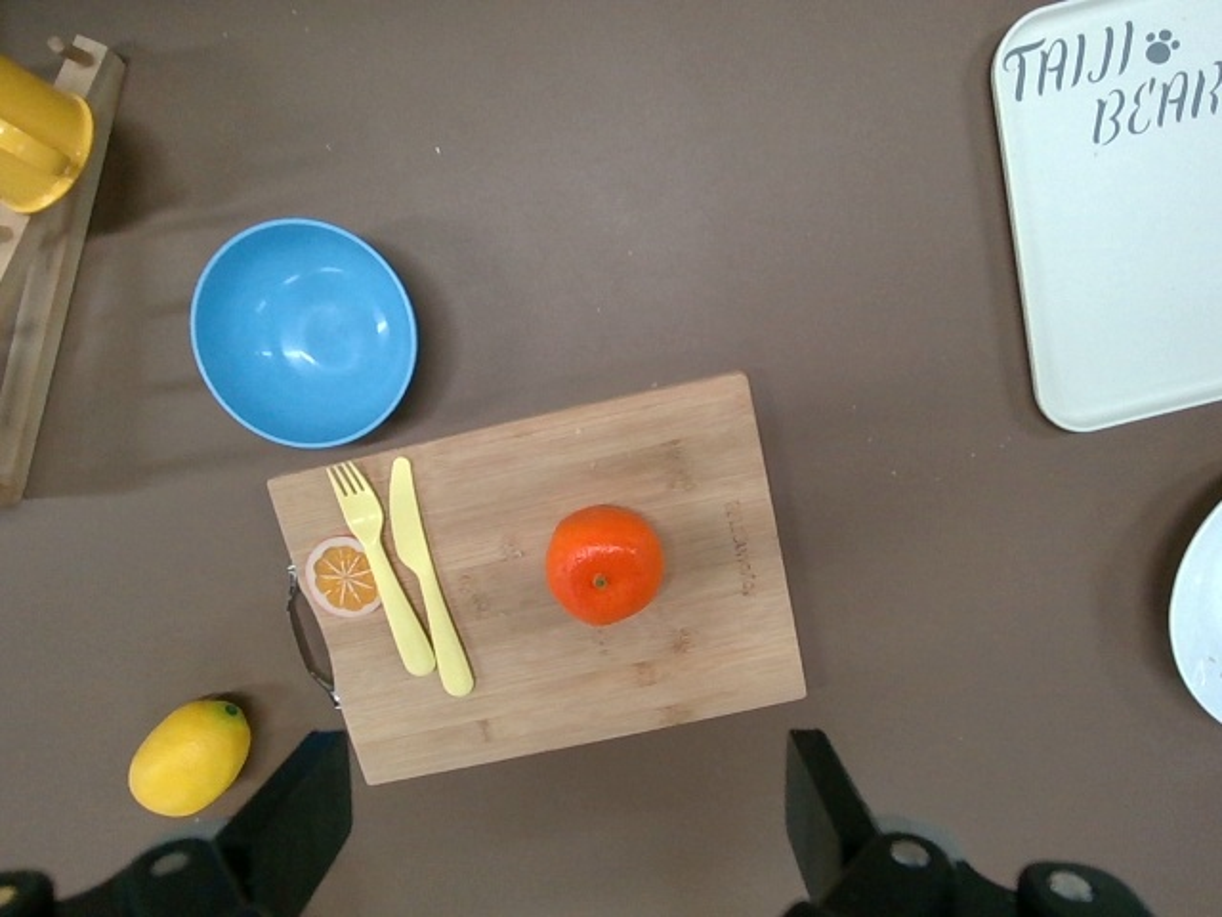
Q: If I'm looking into the lens and want the lemon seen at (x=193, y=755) moved next to the orange seen at (x=604, y=553), do I move it to my right or left?
A: left
Q: Does dragging the lemon rightward take it away from the middle of the image?
A: no
Q: Gust hitting the white plate seen at (x=1194, y=663) on its outward-facing side: would it move right or left in the photo?
A: left
Q: To set a cup down as far from the white plate seen at (x=1194, y=663) as possible, which side of the image should it go on, right or left?
A: left
